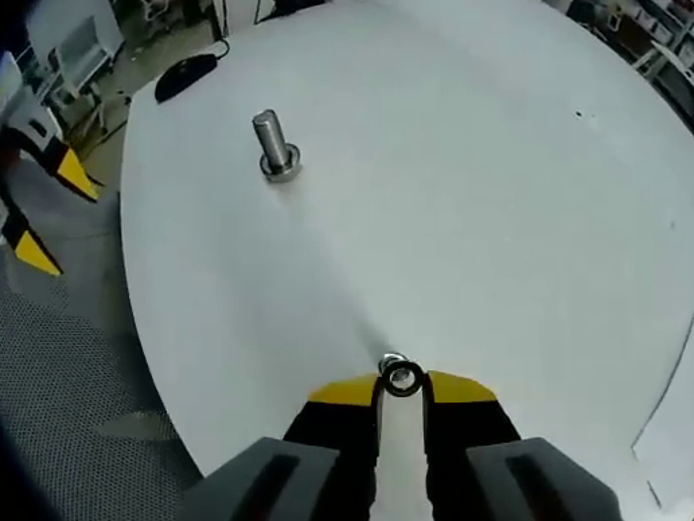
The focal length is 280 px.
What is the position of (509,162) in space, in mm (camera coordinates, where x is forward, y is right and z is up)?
(237, 158, 98)

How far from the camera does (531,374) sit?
0.565 ft

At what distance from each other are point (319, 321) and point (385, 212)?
0.100m

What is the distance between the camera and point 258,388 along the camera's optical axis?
0.189m

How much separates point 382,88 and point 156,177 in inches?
11.13

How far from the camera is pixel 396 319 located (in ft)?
0.648

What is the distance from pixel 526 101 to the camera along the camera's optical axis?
269 millimetres

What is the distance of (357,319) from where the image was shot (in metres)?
0.200

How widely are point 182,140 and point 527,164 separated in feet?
1.292

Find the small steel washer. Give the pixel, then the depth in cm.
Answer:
(400, 376), 12.2 cm

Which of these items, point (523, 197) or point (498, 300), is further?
point (523, 197)

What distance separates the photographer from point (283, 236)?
227 mm

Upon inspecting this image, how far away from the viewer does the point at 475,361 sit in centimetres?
18.2

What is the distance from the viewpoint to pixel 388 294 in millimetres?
204

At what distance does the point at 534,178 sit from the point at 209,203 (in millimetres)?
318

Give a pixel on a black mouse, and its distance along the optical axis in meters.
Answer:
(186,74), 0.323 meters

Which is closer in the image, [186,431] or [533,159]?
[186,431]

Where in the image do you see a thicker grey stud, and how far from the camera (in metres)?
(273, 144), 0.207 metres

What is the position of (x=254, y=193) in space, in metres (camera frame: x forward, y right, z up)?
(0.244, -0.085, 0.059)

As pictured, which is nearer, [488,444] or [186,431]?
[488,444]
